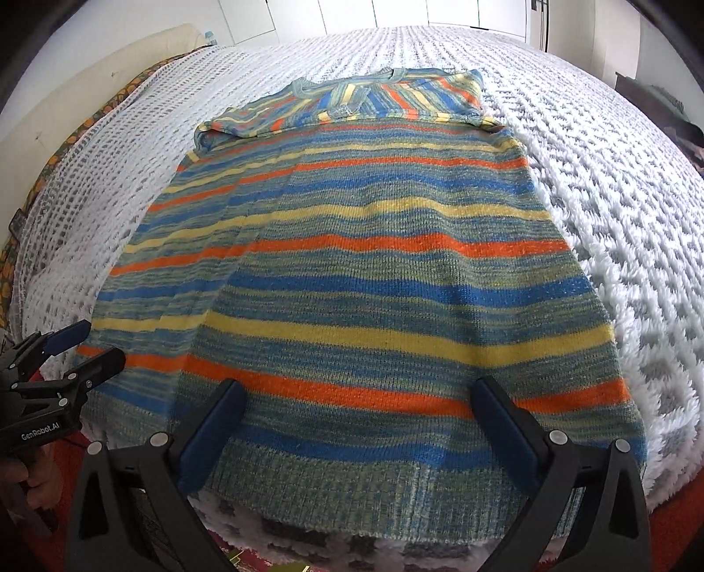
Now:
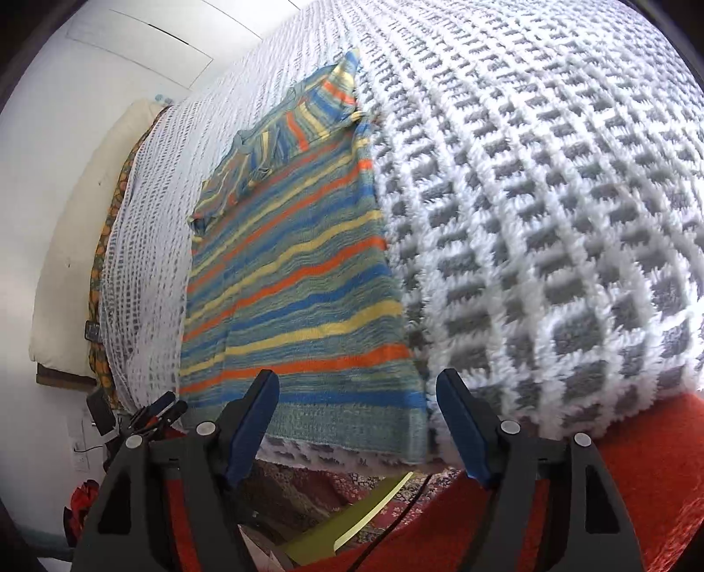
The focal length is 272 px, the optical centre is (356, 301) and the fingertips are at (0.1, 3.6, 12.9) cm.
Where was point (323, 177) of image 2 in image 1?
[454, 150]
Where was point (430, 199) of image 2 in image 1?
[599, 235]
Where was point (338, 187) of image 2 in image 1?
[484, 167]
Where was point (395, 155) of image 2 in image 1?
[553, 176]
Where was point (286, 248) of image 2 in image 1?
[394, 195]
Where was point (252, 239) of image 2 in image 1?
[310, 168]
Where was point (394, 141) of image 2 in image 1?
[549, 162]
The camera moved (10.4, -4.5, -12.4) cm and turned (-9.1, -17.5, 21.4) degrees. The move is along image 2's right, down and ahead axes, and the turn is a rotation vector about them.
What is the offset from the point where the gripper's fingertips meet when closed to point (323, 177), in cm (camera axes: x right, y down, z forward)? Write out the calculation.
In image 1: (454, 150)
Lens distortion: too large to triangulate
Depth by eye ≈ 25.7 cm
Right of the camera ≈ -3.4 cm
Down from the camera ≈ -12.7 cm
From the fingertips = (right, down, depth) − fingertips = (-3.4, -12.7, 25.7) − (0.1, 3.6, 12.9) = (-3.5, -16.3, 12.8) cm
Would closing now pinch that exact spot? no
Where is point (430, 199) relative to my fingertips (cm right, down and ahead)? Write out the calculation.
In image 1: (599, 235)
Lens distortion: too large to triangulate
Depth by eye ≈ 18.0 cm
Right of the camera ≈ 5.3 cm
Down from the camera ≈ -7.3 cm
From the fingertips = (right, down, depth) − fingertips = (5.3, -7.3, 18.0) − (0.1, 3.6, 12.9) = (5.2, -10.9, 5.1) cm
Would closing now pinch that exact spot? no
